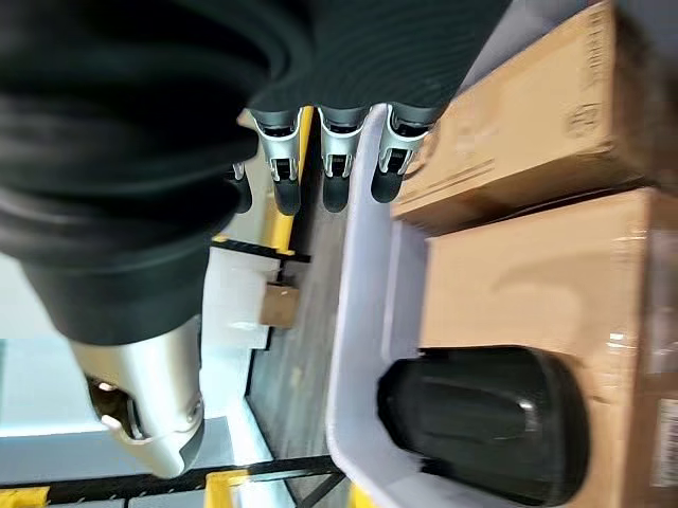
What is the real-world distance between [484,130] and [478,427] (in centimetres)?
31.4

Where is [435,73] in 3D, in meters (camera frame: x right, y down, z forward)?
(0.025, -0.043, 0.074)

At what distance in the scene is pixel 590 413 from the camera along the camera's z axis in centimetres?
27.4

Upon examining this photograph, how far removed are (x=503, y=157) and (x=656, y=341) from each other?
20.5 cm

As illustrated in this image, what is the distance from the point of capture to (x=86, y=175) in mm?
46

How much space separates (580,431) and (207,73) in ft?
1.15

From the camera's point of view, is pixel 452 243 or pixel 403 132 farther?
pixel 452 243

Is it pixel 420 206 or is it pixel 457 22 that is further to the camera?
pixel 420 206

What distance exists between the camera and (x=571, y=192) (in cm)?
33.8

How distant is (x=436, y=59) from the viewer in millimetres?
70

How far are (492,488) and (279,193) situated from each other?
0.34m

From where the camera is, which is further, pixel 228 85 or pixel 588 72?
pixel 588 72

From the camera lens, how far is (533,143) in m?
0.32

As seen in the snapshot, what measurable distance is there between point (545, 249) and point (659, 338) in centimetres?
11.3

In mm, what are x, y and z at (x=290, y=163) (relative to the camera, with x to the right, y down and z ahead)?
(-14, -48, 150)

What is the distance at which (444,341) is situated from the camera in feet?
1.44

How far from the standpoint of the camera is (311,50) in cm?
6.1

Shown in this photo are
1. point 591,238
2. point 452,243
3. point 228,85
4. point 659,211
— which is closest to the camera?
point 228,85

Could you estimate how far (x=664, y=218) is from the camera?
26.1 centimetres

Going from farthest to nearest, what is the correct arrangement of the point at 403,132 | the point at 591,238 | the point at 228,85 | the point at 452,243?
the point at 452,243, the point at 591,238, the point at 403,132, the point at 228,85

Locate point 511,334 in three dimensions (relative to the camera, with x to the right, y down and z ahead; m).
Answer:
(0.198, 0.068, 0.353)

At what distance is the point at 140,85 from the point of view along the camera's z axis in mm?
45

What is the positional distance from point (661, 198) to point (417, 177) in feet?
0.83
